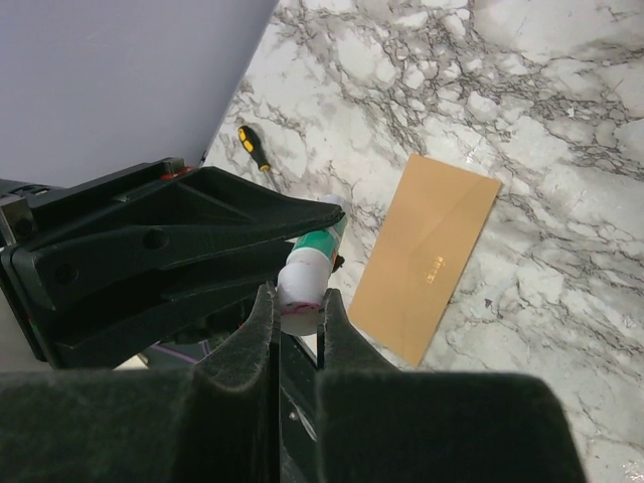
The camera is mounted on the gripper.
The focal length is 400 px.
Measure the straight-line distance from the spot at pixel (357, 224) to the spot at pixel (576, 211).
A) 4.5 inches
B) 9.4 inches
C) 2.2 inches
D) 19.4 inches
B
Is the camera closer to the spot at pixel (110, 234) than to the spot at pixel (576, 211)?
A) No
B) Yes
B
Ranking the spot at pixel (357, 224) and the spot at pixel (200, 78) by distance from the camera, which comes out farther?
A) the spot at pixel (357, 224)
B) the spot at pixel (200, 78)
B
